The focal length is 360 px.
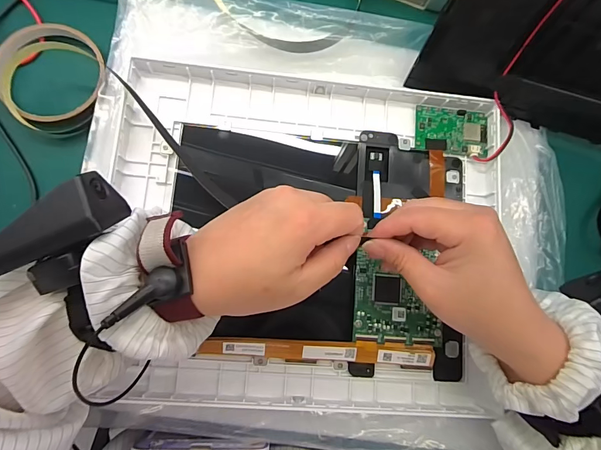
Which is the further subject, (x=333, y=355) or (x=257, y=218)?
(x=333, y=355)

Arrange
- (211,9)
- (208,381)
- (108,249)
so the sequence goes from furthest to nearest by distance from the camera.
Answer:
1. (211,9)
2. (208,381)
3. (108,249)

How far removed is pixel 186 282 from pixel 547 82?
12.19 inches

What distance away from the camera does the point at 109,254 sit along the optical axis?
0.572ft

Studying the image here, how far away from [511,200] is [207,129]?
10.47 inches

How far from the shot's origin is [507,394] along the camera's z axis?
21.6cm

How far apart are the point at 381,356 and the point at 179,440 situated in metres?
0.16

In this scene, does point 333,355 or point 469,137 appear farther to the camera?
point 469,137

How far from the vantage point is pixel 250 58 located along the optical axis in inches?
11.88

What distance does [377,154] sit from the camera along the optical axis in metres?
0.30

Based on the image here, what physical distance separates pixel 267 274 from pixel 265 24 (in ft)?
0.72

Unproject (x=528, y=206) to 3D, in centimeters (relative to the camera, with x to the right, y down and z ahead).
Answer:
(20.0, -1.7, 31.0)

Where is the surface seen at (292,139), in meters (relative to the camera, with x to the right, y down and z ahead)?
(-0.006, -0.071, 0.297)

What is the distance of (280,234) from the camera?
0.609 feet

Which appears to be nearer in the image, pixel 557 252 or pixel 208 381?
pixel 208 381

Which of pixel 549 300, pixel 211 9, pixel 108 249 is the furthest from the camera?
pixel 211 9

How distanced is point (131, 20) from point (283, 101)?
5.48 inches

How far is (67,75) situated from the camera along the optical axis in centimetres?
30.7

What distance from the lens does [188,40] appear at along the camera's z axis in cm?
29.6

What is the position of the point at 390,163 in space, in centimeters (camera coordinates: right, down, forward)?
(7.5, -5.1, 29.8)

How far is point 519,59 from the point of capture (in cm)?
27.0

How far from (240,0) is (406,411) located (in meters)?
0.34

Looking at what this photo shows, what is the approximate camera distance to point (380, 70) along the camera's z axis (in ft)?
1.03
